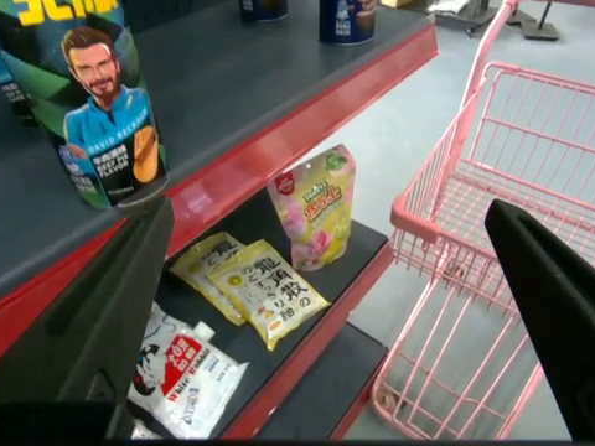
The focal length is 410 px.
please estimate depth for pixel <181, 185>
Roughly 29.8 centimetres.
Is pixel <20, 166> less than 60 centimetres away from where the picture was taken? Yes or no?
yes
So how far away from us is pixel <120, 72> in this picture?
Approximately 23.2 centimetres.
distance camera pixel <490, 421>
Approximately 99.0 centimetres.
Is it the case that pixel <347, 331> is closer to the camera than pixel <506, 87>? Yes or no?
yes
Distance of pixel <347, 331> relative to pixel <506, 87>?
Looks like 197.6 centimetres.
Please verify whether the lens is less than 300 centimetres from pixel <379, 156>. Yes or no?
yes
